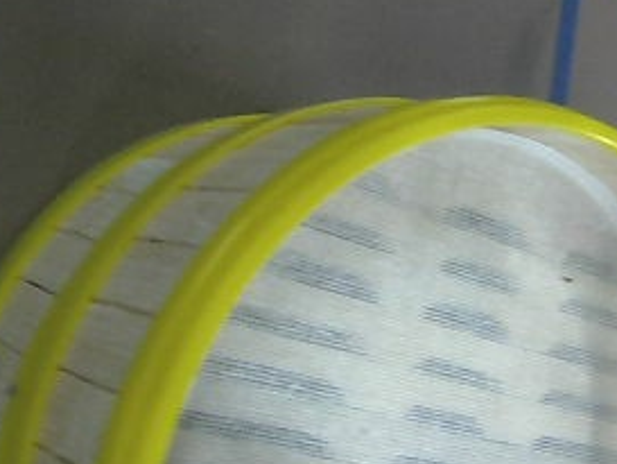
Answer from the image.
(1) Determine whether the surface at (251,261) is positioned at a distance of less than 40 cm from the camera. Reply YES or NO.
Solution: YES
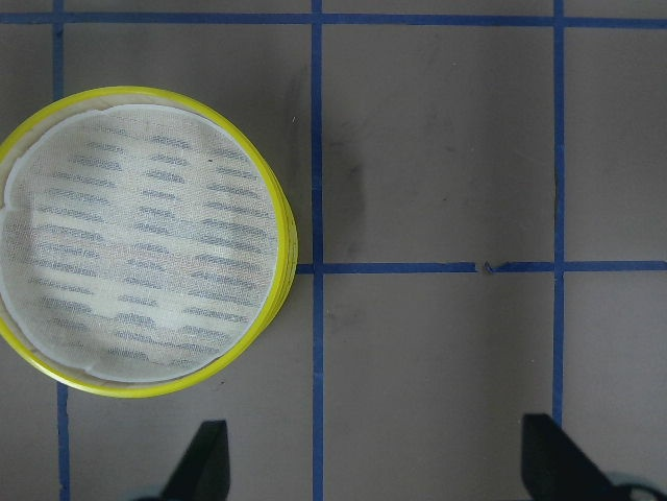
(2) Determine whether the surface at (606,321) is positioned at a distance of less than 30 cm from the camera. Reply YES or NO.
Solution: NO
